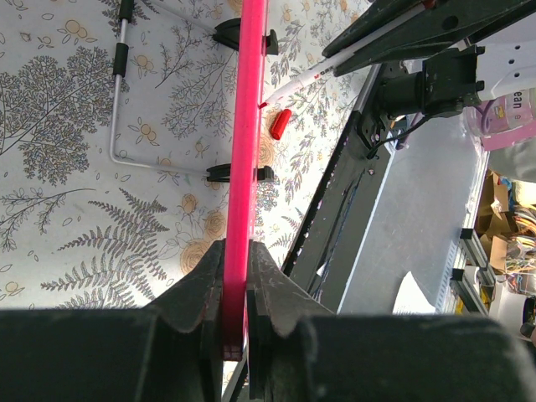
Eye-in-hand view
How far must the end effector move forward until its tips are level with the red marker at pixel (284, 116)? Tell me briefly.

Roughly 0.279 m ahead of the tips.

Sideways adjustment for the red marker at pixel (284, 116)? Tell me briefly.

Estimate: 0.049 m to the right.

